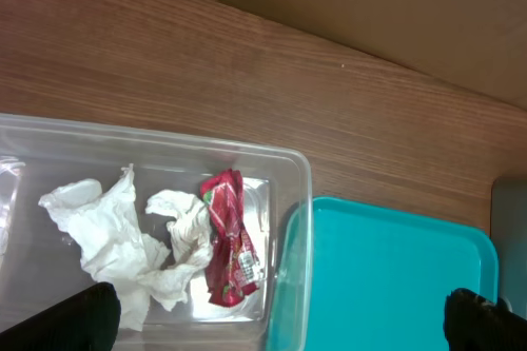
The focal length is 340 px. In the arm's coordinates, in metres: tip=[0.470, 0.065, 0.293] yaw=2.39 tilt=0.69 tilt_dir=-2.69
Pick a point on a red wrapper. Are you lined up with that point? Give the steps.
Red wrapper: pixel (232, 271)
Where the gripper would land if it went straight down: (208, 258)
Error right in the image: about 0.024 m
Error up in the image: about -0.013 m
Image right, in the arm's axes = (cos(yaw), sin(yaw)) = (cos(2.39), sin(2.39)) = (-0.731, 0.683)
Image up, in the arm's axes = (-sin(yaw), cos(yaw)) = (-0.683, -0.731)
Move = error right * image right + error up * image up = 0.024 * (-0.731, 0.683) + (-0.013) * (-0.683, -0.731) = (-0.009, 0.026) m
Target = tip + move = (0.470, 0.065) + (-0.009, 0.026) = (0.461, 0.091) m
Distance to move = sqrt((-0.009)^2 + 0.026^2) = 0.028 m
Lined up (within 0.02 m)? 0.028 >= 0.02, so no
